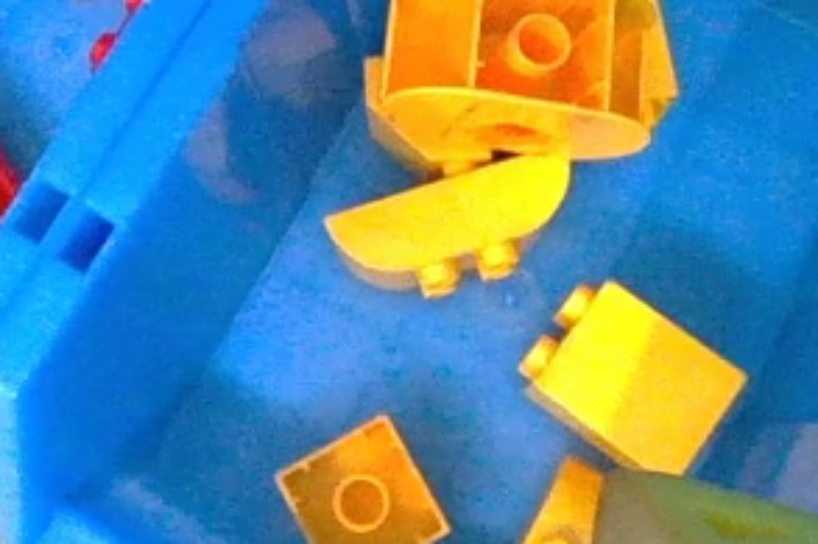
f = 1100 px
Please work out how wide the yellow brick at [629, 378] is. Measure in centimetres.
3.9cm.

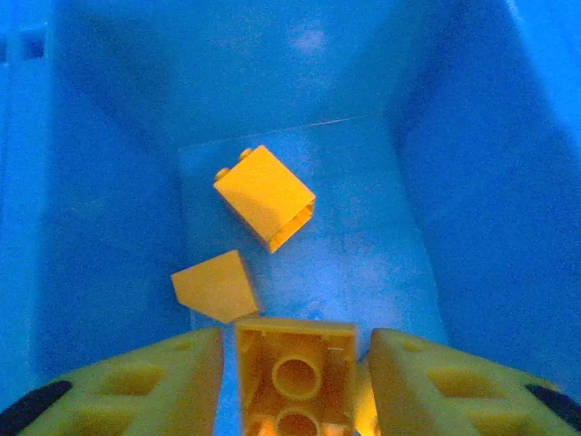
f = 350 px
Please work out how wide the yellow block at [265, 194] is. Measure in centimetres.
3.2cm.

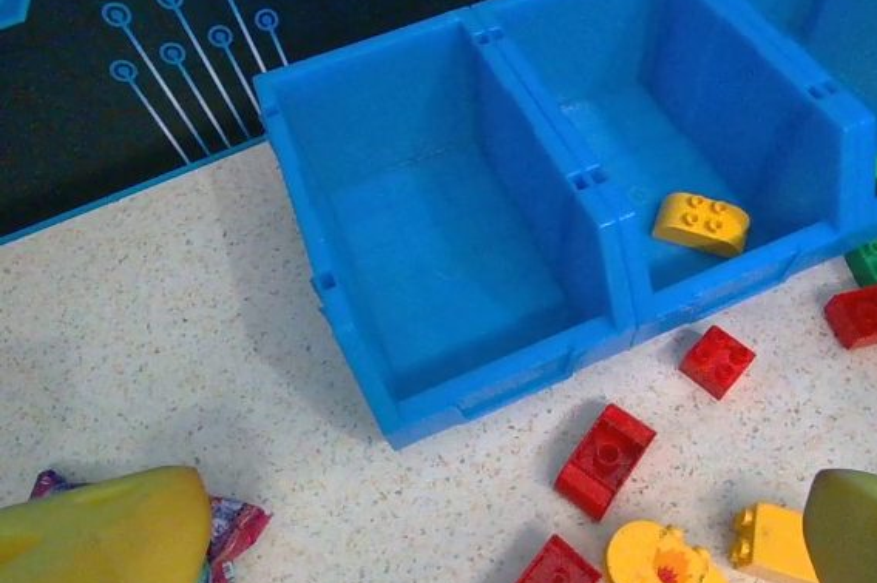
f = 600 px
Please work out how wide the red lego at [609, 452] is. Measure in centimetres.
3.2cm.

